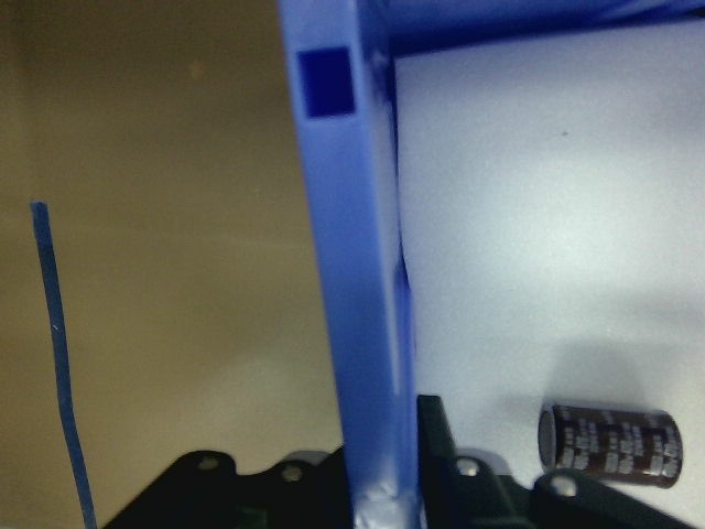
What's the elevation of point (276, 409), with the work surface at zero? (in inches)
0.0 inches
